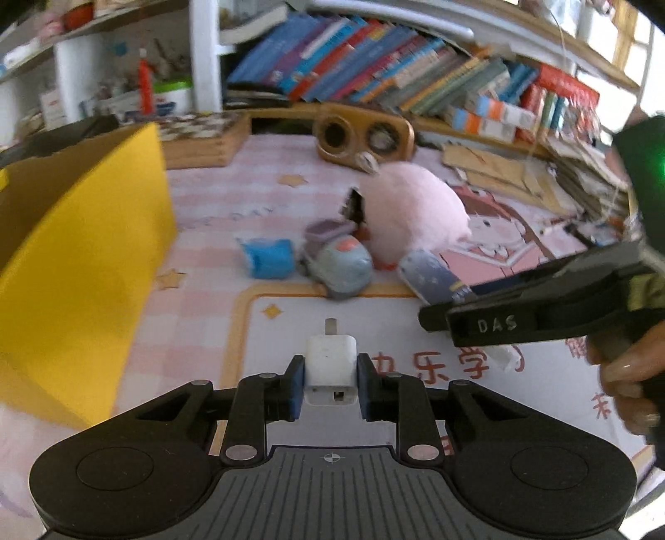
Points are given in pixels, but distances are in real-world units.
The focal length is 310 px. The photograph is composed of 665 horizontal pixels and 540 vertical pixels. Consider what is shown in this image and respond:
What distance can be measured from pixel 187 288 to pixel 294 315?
9.3 cm

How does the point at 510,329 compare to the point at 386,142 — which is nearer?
the point at 510,329

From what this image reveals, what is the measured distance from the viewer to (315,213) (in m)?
0.32

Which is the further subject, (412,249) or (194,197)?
(194,197)

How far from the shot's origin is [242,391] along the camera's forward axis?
0.09 metres

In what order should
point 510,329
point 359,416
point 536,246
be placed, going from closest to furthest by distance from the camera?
1. point 510,329
2. point 359,416
3. point 536,246

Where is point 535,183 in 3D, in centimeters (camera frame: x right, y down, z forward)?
(35.9, -18.4, 44.8)

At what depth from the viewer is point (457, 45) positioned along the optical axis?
43.2 centimetres

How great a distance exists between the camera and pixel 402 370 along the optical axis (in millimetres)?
201

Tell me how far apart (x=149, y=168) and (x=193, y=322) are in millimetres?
132

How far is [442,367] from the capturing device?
0.670ft

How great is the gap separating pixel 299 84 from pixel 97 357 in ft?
1.85

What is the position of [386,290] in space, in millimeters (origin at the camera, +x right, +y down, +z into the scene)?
(43, 3, 251)

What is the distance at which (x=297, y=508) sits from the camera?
4.4 centimetres

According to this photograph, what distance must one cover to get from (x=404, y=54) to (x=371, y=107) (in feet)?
0.81

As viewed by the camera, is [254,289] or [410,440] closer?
[410,440]

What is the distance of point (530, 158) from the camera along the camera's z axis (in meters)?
0.52

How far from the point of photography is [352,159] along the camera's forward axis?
0.39 metres

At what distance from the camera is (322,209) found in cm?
32.9

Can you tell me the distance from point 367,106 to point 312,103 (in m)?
0.23

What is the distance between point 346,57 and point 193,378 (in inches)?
22.68

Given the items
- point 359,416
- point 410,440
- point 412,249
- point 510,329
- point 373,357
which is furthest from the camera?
point 412,249

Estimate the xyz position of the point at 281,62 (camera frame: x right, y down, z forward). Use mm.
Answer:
(-100, -424, 468)
